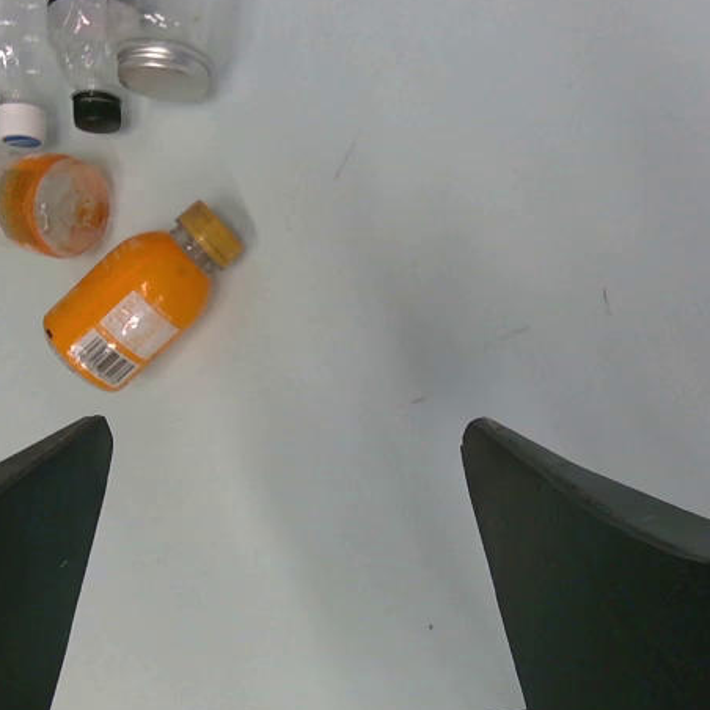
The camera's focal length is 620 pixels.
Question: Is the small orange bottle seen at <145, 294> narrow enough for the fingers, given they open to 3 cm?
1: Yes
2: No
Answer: 2: No

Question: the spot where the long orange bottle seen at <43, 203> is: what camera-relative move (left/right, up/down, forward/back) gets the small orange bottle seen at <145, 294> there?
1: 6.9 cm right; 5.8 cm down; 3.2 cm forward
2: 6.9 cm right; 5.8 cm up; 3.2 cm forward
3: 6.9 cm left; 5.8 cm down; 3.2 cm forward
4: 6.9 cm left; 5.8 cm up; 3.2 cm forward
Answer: 4: 6.9 cm left; 5.8 cm up; 3.2 cm forward

